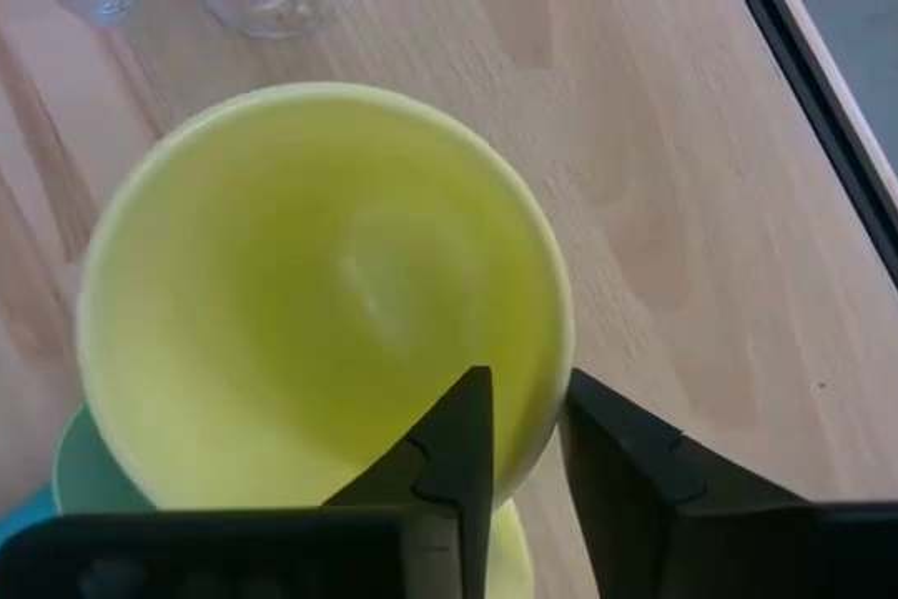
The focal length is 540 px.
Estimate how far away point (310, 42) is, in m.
0.19
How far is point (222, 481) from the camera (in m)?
0.11
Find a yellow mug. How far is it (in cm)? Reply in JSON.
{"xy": [325, 260], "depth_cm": 13.4}
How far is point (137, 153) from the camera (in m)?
0.34
